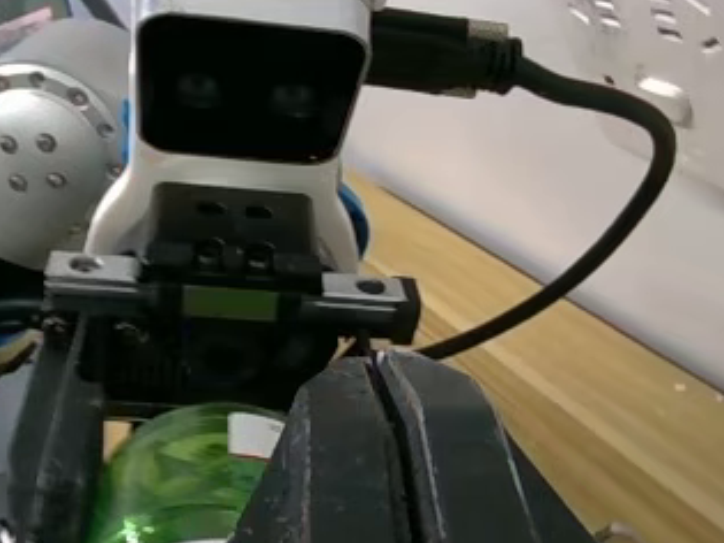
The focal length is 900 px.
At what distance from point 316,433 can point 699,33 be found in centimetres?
19.5

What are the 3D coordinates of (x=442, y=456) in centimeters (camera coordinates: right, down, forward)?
(0.6, 1.5, 7.3)

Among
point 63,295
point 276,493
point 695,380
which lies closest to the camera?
point 276,493

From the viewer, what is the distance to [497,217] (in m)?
0.554

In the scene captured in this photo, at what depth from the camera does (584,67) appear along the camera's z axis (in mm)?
289

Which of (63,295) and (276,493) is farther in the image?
(63,295)

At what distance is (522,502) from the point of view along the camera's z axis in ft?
0.232

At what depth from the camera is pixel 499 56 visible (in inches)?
7.00

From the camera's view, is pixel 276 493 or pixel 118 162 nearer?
pixel 276 493

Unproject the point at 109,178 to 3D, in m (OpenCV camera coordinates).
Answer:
(-0.075, -0.028, 0.262)

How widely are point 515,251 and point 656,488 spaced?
189mm

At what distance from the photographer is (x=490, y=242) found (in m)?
0.586

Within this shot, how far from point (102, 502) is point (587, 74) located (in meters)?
0.215

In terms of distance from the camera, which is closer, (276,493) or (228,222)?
(276,493)

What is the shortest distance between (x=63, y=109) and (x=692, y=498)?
314 millimetres

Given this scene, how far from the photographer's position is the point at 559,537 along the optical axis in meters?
0.070

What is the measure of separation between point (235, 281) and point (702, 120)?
0.154m

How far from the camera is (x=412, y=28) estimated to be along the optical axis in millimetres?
174

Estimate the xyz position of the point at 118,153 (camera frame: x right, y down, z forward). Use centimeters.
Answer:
(-7.2, -3.5, 26.0)

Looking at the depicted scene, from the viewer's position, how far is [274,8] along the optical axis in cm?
15.2

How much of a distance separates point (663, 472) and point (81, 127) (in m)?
0.306

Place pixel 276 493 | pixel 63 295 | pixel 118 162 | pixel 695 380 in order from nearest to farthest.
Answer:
pixel 276 493 < pixel 63 295 < pixel 118 162 < pixel 695 380

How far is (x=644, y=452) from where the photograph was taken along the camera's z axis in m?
0.432
